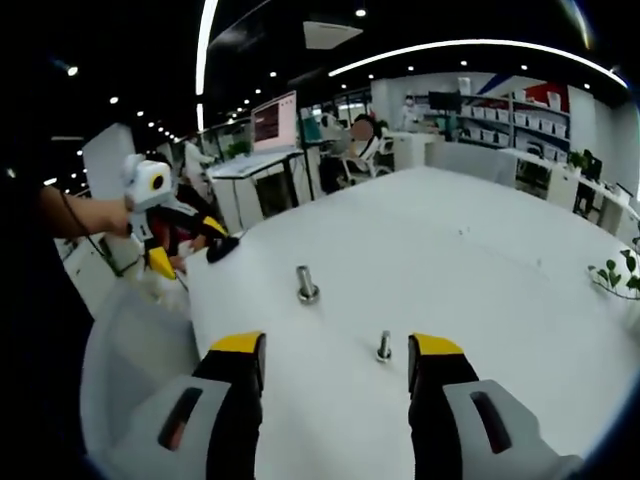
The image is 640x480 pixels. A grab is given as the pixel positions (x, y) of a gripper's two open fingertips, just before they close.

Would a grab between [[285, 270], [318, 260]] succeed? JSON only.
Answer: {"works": false, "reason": "misses"}

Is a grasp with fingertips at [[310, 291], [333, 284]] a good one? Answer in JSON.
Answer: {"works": false, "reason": "misses"}

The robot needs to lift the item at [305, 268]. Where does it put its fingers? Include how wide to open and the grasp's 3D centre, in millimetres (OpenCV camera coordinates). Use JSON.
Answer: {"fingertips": [[295, 286], [316, 280]], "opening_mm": 35, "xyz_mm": [-34, 59, 326]}

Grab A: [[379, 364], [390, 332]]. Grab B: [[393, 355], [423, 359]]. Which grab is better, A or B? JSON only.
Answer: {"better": "A", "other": "misses"}

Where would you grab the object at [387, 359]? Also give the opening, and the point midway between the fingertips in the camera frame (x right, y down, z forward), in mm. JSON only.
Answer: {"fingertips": [[369, 362], [397, 333]], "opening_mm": 52, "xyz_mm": [67, 120, 223]}

